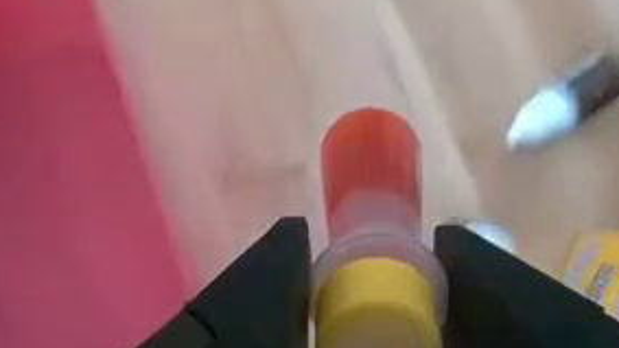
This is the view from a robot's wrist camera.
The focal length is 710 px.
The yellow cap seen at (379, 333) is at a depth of 8.6cm.
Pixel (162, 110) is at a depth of 26.5cm.
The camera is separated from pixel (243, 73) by 26.8cm.
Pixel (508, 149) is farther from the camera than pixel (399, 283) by 18.4cm.
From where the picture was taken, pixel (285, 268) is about 8.8cm away.
